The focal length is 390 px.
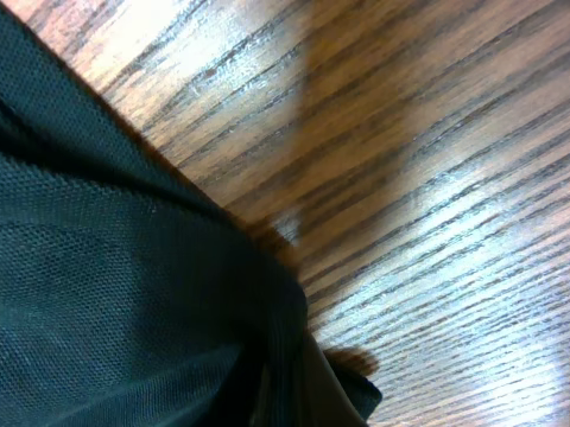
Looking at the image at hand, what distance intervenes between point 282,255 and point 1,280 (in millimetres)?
62

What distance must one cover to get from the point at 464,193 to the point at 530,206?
1.3cm

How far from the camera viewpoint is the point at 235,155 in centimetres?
7.5

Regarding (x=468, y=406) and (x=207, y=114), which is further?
(x=468, y=406)

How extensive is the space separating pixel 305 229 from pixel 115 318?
49 mm

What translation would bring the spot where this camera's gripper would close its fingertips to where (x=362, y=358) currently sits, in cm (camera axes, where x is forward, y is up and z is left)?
(0.6, -0.3, -2.2)

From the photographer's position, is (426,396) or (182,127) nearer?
(182,127)

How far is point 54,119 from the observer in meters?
0.073

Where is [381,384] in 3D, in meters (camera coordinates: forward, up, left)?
(0.105, -0.047, -0.026)

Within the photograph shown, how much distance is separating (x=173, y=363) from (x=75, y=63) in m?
0.073

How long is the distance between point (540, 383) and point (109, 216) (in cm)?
11.4

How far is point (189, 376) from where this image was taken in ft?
0.332

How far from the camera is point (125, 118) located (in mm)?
73

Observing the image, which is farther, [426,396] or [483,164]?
[426,396]

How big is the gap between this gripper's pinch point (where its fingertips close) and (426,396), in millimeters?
45

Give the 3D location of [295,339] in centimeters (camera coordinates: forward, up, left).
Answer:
(8.5, -2.8, -0.2)

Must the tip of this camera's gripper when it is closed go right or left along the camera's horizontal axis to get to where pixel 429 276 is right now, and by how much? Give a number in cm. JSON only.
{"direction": "right", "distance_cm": 3.3}

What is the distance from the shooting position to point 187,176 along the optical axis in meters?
0.078

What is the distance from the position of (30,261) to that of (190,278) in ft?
0.114

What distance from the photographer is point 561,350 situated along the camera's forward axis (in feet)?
0.309

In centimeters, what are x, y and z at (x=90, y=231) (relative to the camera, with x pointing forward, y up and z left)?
(8.0, -0.4, 4.1)

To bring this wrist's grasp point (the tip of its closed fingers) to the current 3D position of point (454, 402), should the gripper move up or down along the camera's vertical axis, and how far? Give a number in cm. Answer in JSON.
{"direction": "down", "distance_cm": 1.8}

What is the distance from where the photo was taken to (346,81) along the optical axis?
67 mm

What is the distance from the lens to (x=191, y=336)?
0.095 m

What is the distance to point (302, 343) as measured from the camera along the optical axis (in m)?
0.083
